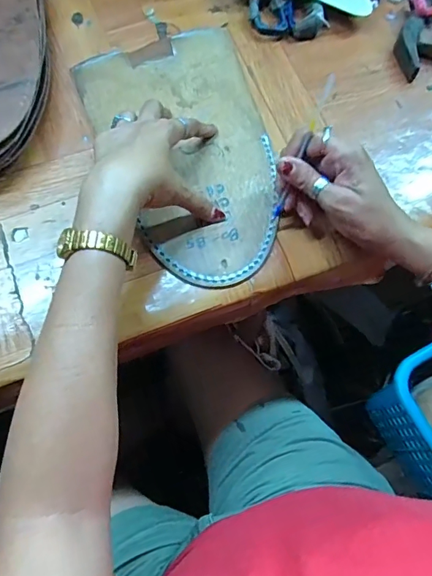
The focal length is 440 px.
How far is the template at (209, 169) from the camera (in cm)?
44.4
